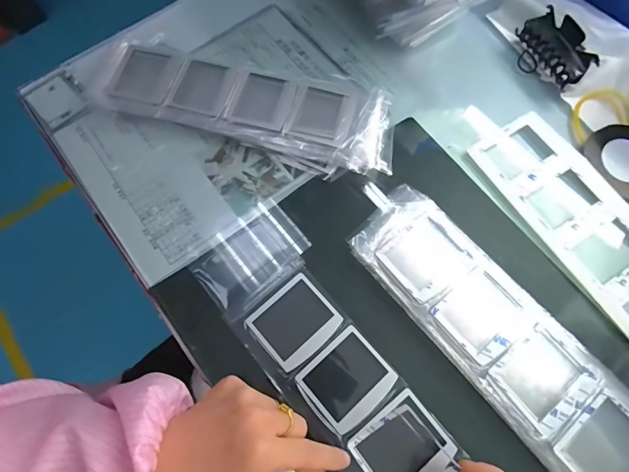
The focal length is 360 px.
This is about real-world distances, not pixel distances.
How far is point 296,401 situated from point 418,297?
0.436 ft

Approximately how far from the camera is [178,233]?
1.152 ft

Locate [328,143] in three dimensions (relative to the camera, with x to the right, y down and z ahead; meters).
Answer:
(0.015, -0.094, 0.367)

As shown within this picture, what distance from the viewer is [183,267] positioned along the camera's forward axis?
0.34 metres

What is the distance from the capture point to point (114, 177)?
0.37 metres

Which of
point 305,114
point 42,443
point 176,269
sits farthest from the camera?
point 305,114

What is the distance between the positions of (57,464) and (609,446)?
0.40 m

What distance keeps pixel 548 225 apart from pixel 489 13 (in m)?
0.28

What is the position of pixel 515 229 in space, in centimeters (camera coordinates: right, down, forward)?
(19.4, -0.6, 34.8)

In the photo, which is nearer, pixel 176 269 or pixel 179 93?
pixel 176 269

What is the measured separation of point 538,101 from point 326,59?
0.25 m

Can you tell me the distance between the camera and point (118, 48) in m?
0.41

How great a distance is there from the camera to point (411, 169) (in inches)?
14.61

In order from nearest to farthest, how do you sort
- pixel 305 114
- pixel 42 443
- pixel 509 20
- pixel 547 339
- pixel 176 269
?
pixel 42 443, pixel 547 339, pixel 176 269, pixel 305 114, pixel 509 20

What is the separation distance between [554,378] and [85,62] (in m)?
0.57

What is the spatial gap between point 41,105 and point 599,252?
597mm

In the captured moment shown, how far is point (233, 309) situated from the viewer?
318 mm

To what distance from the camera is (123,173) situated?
14.60 inches

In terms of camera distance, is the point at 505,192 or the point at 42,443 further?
the point at 505,192

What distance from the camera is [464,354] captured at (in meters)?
0.29

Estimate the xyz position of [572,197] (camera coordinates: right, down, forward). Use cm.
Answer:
(25.3, -3.8, 35.4)

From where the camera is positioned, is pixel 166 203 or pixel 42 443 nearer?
pixel 42 443

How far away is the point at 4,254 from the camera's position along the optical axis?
146.1 cm
